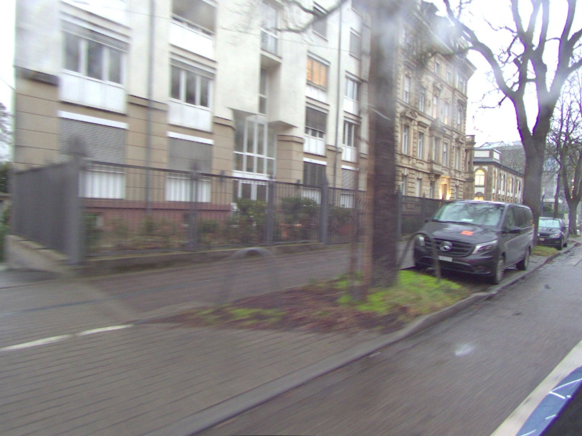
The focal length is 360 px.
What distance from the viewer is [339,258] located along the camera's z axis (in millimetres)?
9618

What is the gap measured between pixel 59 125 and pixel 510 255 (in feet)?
43.2

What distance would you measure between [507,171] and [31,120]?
59.1 metres

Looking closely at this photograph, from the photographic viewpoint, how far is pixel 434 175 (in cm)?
3303

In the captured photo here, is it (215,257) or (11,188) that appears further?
(11,188)

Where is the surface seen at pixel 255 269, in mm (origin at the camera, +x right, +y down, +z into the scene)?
(-758, 1037, 7571)

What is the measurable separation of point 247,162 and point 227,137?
418 centimetres

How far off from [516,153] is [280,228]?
7616cm

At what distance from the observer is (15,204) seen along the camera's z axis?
9.78m

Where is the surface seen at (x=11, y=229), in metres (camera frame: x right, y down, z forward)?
(-8.14, 0.34, 10.07)

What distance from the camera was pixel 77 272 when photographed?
6155 mm

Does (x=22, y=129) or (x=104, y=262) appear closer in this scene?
(x=104, y=262)

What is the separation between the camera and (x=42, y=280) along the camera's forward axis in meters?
5.78

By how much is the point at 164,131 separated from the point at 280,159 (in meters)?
6.99

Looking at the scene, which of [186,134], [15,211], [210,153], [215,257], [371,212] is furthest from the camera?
[210,153]

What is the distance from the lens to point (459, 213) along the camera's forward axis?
10.5 metres

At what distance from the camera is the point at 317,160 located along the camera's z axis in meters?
20.7

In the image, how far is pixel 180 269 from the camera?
23.8 ft

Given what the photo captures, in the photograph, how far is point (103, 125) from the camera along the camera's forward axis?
472 inches

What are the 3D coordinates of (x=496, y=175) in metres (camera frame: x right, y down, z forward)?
(27.01, -5.44, 49.16)

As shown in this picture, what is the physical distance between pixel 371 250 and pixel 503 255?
13.9ft

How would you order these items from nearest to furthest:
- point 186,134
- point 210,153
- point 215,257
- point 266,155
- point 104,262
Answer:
point 104,262 → point 215,257 → point 186,134 → point 210,153 → point 266,155
